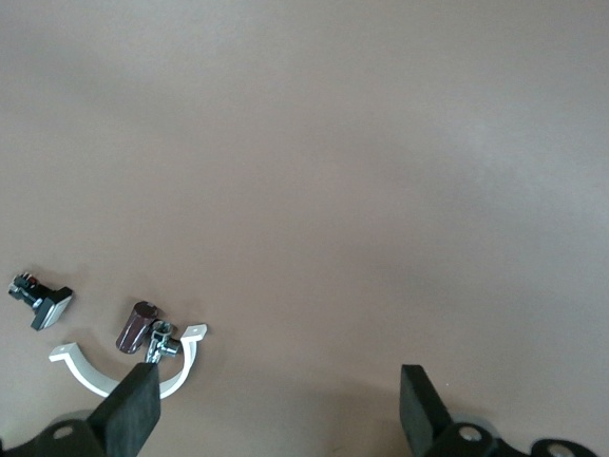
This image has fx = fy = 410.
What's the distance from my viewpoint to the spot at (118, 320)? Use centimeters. 50.5
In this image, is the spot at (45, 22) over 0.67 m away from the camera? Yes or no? no
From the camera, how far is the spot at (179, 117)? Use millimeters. 417
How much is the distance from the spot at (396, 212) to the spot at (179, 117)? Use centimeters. 25.0
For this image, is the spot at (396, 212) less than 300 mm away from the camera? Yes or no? no
